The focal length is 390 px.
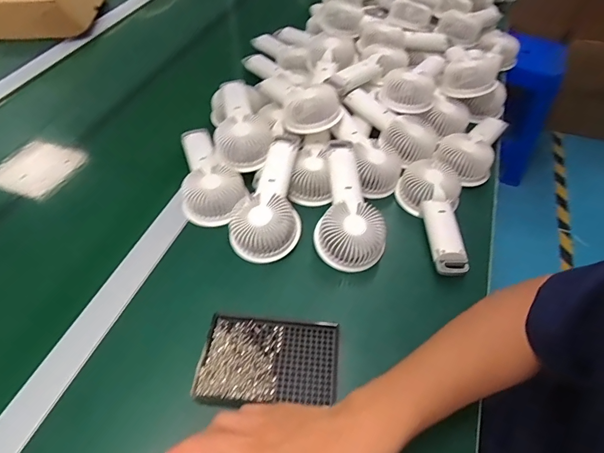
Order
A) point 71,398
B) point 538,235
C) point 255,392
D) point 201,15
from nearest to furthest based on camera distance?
point 255,392 → point 71,398 → point 201,15 → point 538,235

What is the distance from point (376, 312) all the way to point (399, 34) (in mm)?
560

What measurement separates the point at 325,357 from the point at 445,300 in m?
0.162

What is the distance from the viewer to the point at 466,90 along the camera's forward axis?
0.633 m

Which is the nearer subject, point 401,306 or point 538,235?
point 401,306

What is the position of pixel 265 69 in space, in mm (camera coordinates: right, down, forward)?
(-65, -283, 708)

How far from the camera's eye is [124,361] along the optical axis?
50.6 centimetres

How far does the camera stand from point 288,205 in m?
0.504

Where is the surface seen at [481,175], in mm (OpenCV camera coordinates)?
(272, -77, 582)

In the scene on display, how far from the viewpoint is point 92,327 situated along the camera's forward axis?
49.3 centimetres

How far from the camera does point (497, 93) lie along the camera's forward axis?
663mm

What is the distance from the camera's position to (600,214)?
5.072 feet

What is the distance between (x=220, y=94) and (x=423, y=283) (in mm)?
432

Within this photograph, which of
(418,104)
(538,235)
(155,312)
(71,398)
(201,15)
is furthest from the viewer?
(538,235)

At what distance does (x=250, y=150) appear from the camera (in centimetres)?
55.5

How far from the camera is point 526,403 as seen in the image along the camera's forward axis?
38.0 centimetres

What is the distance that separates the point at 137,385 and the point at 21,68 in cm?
76.3

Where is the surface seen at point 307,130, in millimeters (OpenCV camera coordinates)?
(9, -142, 580)

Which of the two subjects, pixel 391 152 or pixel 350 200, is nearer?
pixel 350 200

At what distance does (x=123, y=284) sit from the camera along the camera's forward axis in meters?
0.518

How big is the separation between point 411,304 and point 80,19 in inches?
34.53

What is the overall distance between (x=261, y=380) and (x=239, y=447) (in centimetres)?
9.1

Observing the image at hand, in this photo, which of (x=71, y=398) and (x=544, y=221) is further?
(x=544, y=221)
